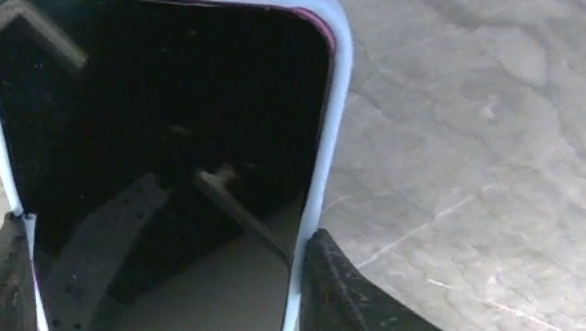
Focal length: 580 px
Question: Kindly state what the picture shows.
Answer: The picture shows a phone with a glossy dark screen and a pale blue rim between two dark gripper fingers, over a grey marbled surface.

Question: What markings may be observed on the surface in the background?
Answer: The surface bears irregular, vein-like lines, some of them pale.

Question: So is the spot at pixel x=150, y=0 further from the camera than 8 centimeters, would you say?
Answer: Yes

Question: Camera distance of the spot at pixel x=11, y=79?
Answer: Its depth is about 11.2 centimeters.

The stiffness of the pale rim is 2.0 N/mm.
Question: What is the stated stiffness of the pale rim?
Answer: The stated stiffness of the pale rim is 2.0 N/mm.

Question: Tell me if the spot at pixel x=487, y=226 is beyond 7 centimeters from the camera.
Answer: Yes

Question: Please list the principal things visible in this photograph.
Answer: Phone with a dark screen, gripper fingers, grey surface

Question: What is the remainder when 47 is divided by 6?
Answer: The remainder when 47 is divided by 6 is 5.

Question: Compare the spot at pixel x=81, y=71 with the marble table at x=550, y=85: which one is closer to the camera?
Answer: The spot at pixel x=81, y=71, I think.

